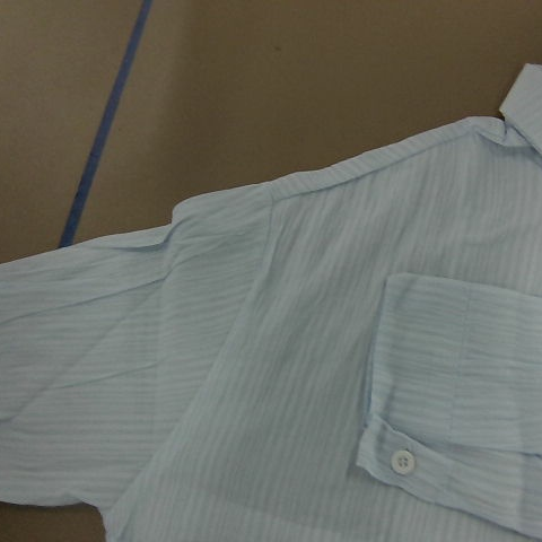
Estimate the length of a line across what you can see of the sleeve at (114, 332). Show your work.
Real size ≈ 16.7 cm
Edge pixels: (114, 235), (114, 499)
Apparent size = 499 - 235 = 264 px
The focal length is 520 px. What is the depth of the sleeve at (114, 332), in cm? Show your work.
Depth = focal length * real size / apparent size = 520 * 16.7 / 264 = 32.9 cm
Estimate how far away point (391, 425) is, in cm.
28.6
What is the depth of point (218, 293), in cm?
33.0
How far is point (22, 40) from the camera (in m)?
0.43
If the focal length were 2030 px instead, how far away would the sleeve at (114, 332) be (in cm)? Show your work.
Depth = focal length * real size / apparent size = 2030 * 16.7 / 264 = 128.4 cm
